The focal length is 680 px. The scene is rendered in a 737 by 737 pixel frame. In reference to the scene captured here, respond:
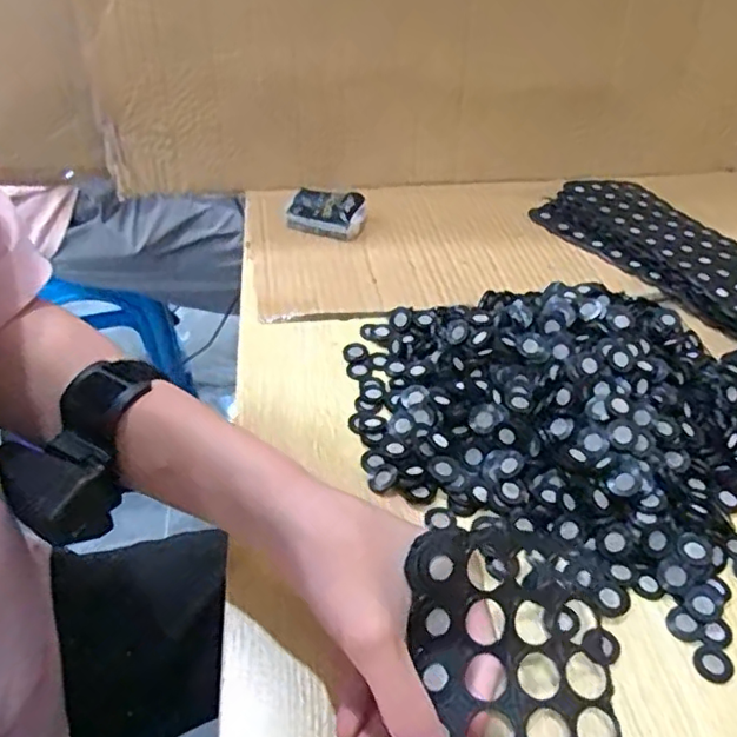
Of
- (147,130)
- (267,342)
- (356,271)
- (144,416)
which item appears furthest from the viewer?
(147,130)

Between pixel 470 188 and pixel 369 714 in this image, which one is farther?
pixel 470 188

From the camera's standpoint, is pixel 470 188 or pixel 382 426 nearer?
pixel 382 426

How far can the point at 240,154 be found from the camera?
2.162 feet

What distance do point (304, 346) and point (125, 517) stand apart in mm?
222

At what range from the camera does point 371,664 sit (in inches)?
10.24

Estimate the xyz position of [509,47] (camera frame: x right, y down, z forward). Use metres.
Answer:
(0.133, -0.301, 0.645)

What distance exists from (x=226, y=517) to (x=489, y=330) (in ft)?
0.781

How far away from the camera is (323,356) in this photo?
0.508m

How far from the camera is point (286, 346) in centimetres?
50.9

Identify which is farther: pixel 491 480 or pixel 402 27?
pixel 402 27

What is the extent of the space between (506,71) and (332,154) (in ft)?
0.609

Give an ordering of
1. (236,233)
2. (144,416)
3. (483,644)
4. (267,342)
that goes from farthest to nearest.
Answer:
1. (236,233)
2. (267,342)
3. (144,416)
4. (483,644)

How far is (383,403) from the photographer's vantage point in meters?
0.454

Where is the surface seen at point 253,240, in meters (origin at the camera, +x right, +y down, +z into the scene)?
(-0.102, -0.113, 0.615)

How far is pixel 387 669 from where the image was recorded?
0.258 metres

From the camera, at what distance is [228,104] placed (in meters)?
0.641

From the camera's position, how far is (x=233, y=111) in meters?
0.644

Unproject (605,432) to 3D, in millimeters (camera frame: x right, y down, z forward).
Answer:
(142, 39, 397)

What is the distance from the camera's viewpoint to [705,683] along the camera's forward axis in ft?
1.031

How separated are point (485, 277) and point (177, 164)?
1.040 feet

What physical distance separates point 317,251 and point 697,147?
1.535 feet

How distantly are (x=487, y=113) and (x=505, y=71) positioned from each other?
0.135ft
